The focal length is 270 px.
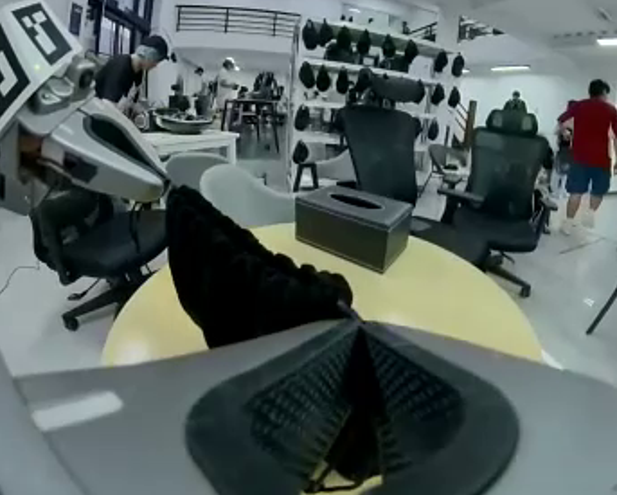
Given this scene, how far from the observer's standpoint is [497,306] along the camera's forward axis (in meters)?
0.371

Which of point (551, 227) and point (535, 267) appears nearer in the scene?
point (535, 267)

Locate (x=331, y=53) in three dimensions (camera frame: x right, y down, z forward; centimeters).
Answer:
(17.0, -195.1, 230.2)

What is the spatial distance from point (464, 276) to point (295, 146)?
2.464 metres

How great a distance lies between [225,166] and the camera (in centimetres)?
91.0

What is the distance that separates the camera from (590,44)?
1.993 m

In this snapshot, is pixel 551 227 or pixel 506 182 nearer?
pixel 506 182

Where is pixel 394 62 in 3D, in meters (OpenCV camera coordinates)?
(0.885, -1.997, 2.388)

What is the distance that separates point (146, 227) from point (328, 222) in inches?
39.07

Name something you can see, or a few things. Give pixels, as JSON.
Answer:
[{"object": "bag", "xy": [241, 270]}]

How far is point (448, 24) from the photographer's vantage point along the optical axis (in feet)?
8.245

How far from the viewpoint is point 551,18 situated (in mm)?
2023

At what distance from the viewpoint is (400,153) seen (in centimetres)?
122.3

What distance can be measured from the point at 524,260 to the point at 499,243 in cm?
101.9

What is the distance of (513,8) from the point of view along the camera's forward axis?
7.050ft

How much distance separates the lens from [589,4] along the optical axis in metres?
1.298

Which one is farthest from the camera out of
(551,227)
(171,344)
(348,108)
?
(551,227)

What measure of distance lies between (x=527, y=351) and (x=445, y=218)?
1156 millimetres
